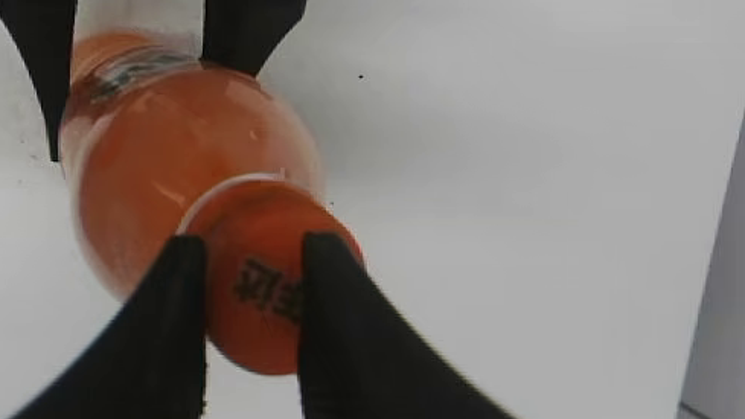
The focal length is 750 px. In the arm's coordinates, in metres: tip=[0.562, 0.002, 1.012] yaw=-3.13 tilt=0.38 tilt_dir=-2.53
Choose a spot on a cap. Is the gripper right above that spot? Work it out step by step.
Cap: pixel (261, 305)
Spot straight below the gripper: (256, 296)
Gap right in the picture ≈ -0.002 m
Gap up in the picture ≈ 0.003 m
Picture right, in the arm's axes = (cos(yaw), sin(yaw)) = (cos(-3.13), sin(-3.13)) = (-1.000, -0.012)
Picture up, in the arm's axes = (-sin(yaw), cos(yaw)) = (0.012, -1.000)
Move = gap right × picture right + gap up × picture up = -0.002 × (-1.000, -0.012) + 0.003 × (0.012, -1.000) = (0.002, -0.003) m
Target = tip + move = (0.562, 0.002) + (0.002, -0.003) = (0.564, -0.001) m
Length of the move = √(0.002² + (-0.003)²) = 0.004 m
Lined up (within 0.02 m)? 0.004 < 0.02, so yes
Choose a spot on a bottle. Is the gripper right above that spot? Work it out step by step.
Bottle: pixel (169, 168)
Spot straight below the gripper: (256, 296)
Gap right in the picture ≈ -0.007 m
Gap up in the picture ≈ 0.015 m
Picture right, in the arm's axes = (cos(yaw), sin(yaw)) = (cos(-3.13), sin(-3.13)) = (-1.000, -0.012)
Picture up, in the arm's axes = (-sin(yaw), cos(yaw)) = (0.012, -1.000)
Move = gap right × picture right + gap up × picture up = -0.007 × (-1.000, -0.012) + 0.015 × (0.012, -1.000) = (0.007, -0.015) m
Target = tip + move = (0.562, 0.002) + (0.007, -0.015) = (0.569, -0.013) m
Length of the move = √(0.007² + (-0.015)²) = 0.017 m
Lined up (within 0.02 m)? 0.017 < 0.02, so yes
